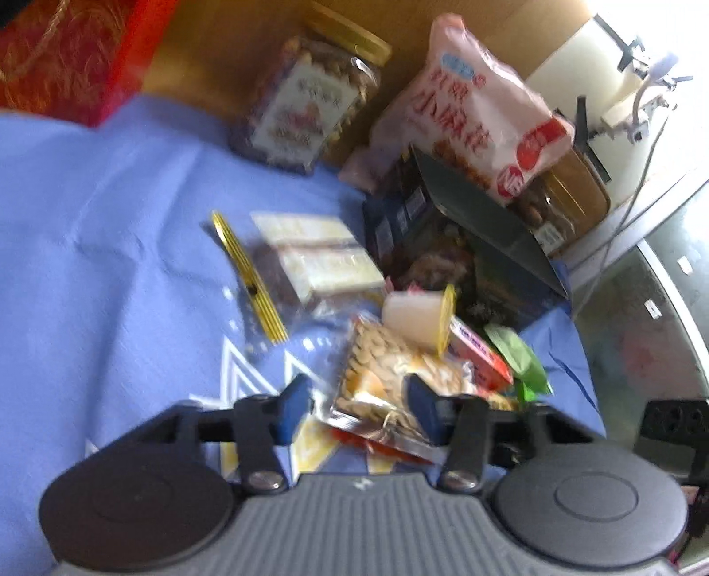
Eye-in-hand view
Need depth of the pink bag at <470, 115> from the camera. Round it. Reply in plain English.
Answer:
Relative to the camera, the pink bag at <470, 115> sits at a depth of 29 centimeters.
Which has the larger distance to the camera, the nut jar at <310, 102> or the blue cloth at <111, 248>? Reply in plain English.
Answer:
For the nut jar at <310, 102> versus the blue cloth at <111, 248>, the deeper object is the nut jar.
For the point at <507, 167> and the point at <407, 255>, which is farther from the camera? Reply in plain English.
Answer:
Of the point at <507, 167> and the point at <407, 255>, the more remote from the camera is the point at <507, 167>.
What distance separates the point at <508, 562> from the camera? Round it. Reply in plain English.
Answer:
The point at <508, 562> appears at a camera distance of 4 centimeters.
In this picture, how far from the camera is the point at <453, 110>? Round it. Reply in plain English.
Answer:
The range from the camera to the point at <453, 110> is 29 centimeters.
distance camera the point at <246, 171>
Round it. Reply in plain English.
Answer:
The camera is separated from the point at <246, 171> by 25 centimeters.
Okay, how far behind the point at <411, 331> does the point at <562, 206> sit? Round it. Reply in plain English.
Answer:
The point at <562, 206> sits deeper in the scene than the point at <411, 331>, by 16 centimeters.
